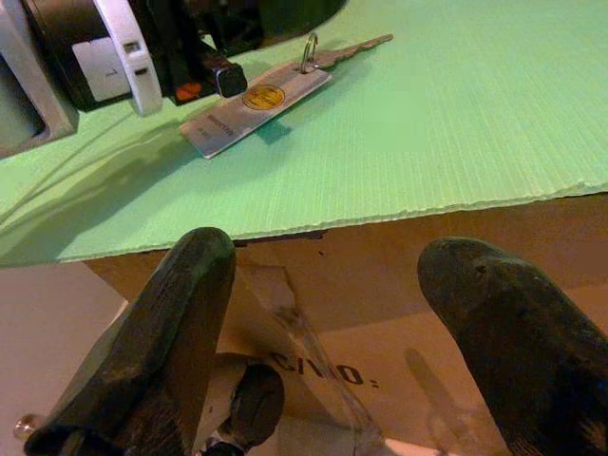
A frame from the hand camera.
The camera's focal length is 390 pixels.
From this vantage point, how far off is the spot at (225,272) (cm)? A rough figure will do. I'd estimate 9 centimeters.
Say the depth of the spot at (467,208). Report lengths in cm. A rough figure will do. That's 13 centimeters.
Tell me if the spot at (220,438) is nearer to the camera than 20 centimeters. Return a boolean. false
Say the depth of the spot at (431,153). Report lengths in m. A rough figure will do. Estimated at 0.15 meters.
